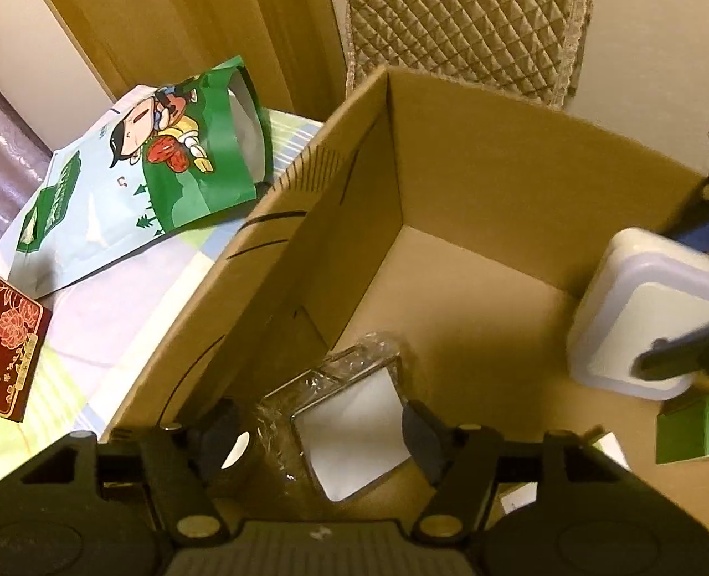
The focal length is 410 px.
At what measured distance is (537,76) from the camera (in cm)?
53.6

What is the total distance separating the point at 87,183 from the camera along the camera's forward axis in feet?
0.949

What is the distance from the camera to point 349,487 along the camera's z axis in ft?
0.611

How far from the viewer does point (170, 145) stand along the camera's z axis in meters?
0.263

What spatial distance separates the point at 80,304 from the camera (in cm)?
29.1

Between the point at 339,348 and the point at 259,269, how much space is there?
0.371 feet

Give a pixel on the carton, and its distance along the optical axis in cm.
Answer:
(468,187), 21.2 cm

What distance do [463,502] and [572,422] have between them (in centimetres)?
17.3

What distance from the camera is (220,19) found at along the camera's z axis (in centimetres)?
52.1

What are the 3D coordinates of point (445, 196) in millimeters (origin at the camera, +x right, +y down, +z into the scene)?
(52, -52, 229)

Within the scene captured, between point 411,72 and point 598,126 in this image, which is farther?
point 411,72

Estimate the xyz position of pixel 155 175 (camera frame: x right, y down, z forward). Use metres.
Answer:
(-0.144, -0.084, 0.271)

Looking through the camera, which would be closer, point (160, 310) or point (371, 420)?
point (371, 420)

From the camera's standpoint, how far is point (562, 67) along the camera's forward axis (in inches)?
19.53

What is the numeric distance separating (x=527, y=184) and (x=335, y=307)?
11.8 centimetres

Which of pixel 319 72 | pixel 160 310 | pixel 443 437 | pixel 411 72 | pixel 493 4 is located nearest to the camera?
pixel 443 437

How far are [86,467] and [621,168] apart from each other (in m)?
0.204

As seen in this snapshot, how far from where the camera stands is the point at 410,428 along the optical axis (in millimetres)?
131
